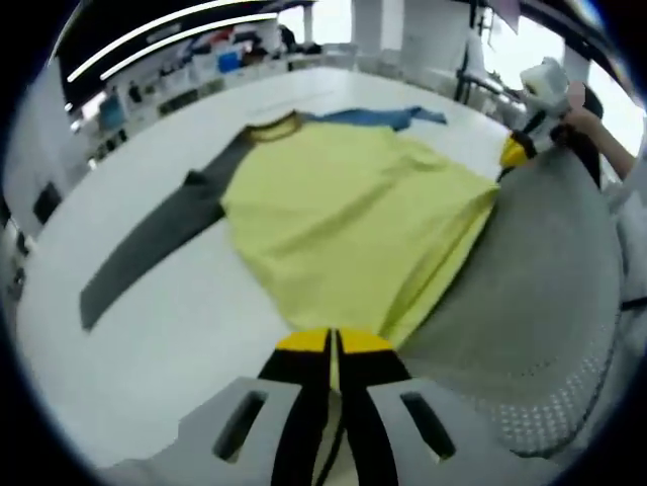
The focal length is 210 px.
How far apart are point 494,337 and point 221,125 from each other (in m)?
0.68

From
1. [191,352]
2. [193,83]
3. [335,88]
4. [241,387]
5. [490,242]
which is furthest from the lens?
[193,83]

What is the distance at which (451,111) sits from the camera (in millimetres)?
553

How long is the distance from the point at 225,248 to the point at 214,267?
0.03 metres

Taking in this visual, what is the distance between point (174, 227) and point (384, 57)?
412.7cm

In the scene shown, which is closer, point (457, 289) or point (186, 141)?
point (457, 289)

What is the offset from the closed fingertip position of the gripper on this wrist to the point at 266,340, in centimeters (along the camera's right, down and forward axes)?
(-5.2, 3.6, 3.6)

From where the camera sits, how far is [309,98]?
56.3cm

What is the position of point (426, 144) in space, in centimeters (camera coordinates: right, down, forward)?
(17.7, -17.4, 34.9)

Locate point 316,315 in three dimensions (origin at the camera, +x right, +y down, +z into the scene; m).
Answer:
(-0.012, 0.065, 0.171)

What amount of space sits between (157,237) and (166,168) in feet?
0.74

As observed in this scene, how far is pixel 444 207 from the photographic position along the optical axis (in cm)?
25.7

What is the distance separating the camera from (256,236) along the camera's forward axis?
22.1 centimetres

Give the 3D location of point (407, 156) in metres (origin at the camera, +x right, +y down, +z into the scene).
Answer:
(0.124, -0.130, 0.316)

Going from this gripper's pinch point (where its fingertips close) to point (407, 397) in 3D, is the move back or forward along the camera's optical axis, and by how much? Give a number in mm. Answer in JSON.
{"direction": "back", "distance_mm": 73}

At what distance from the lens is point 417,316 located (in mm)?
170

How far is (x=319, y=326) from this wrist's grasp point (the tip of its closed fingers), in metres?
0.05

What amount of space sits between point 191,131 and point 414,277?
2.160 feet

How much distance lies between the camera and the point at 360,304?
7.03 inches

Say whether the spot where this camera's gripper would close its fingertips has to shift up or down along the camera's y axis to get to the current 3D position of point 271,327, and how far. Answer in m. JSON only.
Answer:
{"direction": "down", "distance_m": 0.027}

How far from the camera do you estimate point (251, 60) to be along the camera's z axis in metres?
1.70

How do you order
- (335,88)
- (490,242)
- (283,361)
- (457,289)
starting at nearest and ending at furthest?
(283,361), (457,289), (490,242), (335,88)

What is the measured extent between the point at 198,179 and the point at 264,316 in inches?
10.09

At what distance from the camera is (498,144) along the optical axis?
1.399 feet

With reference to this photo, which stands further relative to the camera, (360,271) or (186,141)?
(186,141)

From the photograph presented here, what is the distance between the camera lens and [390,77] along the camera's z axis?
104.51 inches

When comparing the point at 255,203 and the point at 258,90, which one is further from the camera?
the point at 258,90
